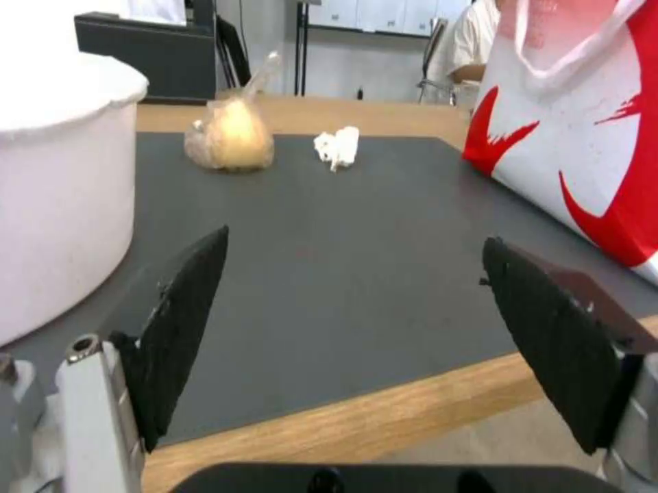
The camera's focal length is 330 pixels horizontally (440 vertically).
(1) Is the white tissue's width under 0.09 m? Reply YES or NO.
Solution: YES
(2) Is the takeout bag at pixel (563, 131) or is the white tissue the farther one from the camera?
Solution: The white tissue is the more distant one.
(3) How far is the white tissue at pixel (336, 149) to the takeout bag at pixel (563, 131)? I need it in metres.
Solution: It's about 0.247 m.
